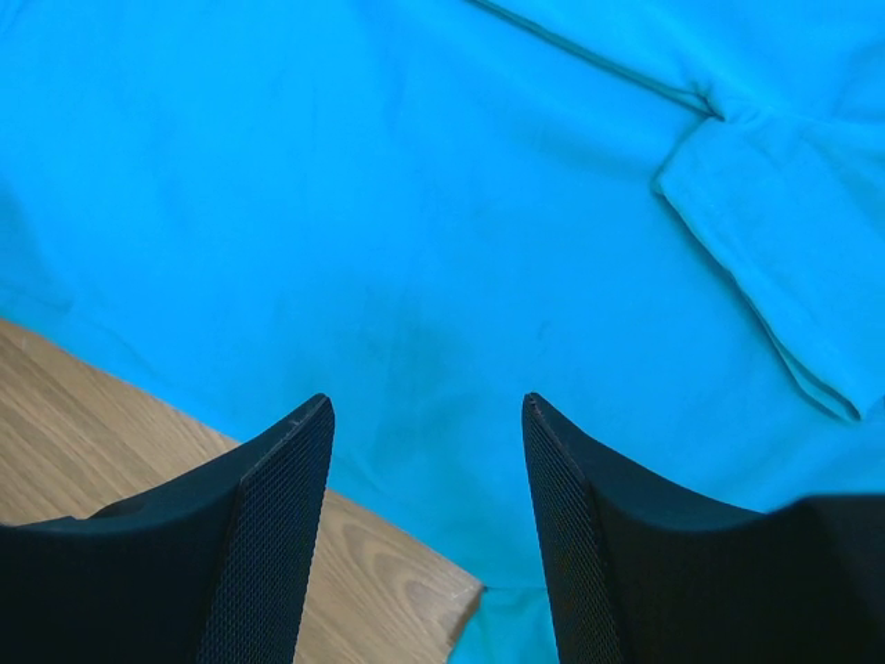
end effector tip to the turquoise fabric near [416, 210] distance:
147 mm
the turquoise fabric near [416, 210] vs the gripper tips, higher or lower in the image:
higher
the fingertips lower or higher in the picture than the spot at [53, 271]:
lower
